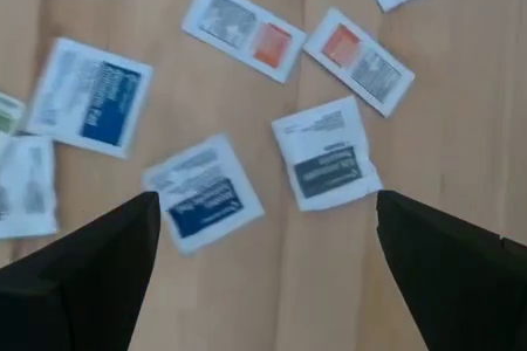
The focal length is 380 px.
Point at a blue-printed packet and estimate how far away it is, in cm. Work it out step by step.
Location: (199, 181)
Endpoints: (181, 153), (224, 235)
Span in pixels = √((224 - 181)² + (235 - 153)²) = 93 px
Physical span ≈ 4.9 cm
Distance = focal length · physical span / span in pixels = 380 · 4.9 / 93 = 20.0 cm
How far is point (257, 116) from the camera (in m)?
0.205
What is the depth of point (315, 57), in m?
0.211
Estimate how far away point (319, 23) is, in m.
0.213
